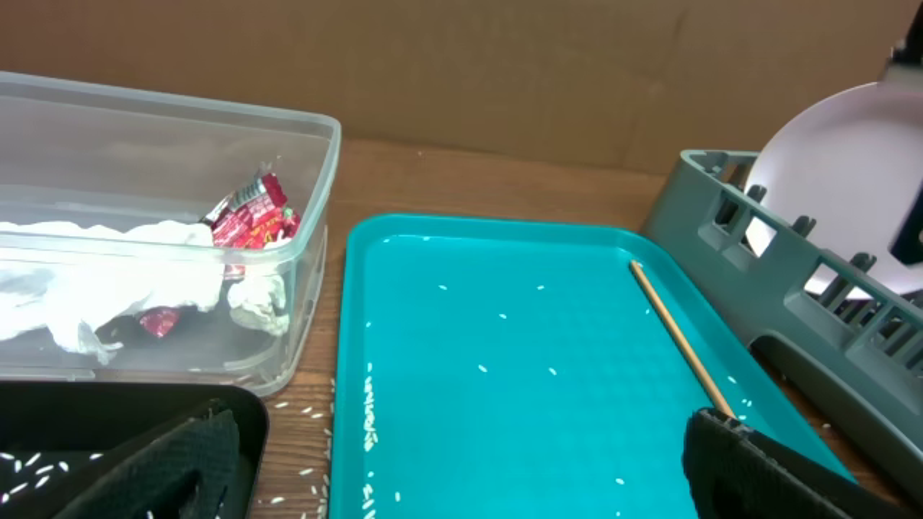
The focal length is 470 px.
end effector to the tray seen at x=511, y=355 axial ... 19.6 cm
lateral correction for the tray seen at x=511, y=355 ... right
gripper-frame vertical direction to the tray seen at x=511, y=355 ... down
